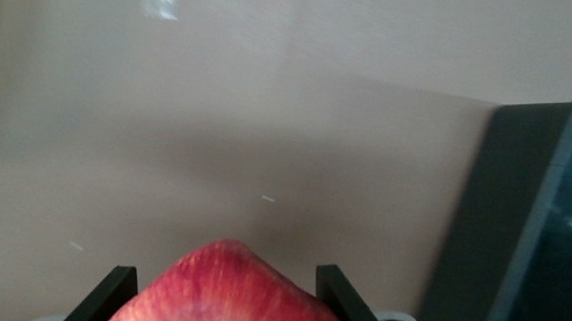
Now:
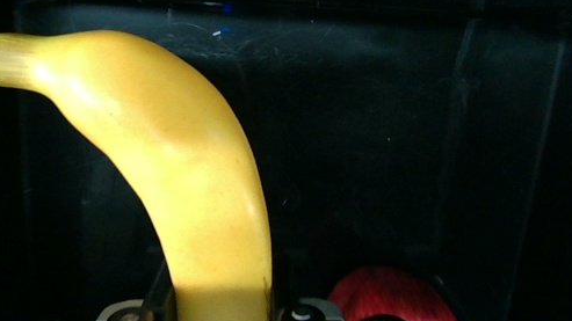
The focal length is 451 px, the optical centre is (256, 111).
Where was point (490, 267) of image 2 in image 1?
out of view
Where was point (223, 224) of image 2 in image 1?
out of view
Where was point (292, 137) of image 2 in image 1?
out of view
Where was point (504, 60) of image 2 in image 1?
out of view
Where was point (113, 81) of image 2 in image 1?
out of view
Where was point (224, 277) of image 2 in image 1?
out of view
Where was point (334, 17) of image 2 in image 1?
out of view
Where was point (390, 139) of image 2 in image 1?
out of view
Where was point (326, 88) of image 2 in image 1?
out of view
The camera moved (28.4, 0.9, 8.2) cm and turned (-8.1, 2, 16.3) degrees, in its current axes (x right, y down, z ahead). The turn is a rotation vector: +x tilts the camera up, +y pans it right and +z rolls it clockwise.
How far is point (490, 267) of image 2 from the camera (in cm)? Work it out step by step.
Match in image 1: out of view, so can't triangulate
Estimated depth ≈ 28.5 cm
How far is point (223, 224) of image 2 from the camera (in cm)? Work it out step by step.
Match in image 1: out of view, so can't triangulate
Estimated depth ≈ 13.2 cm
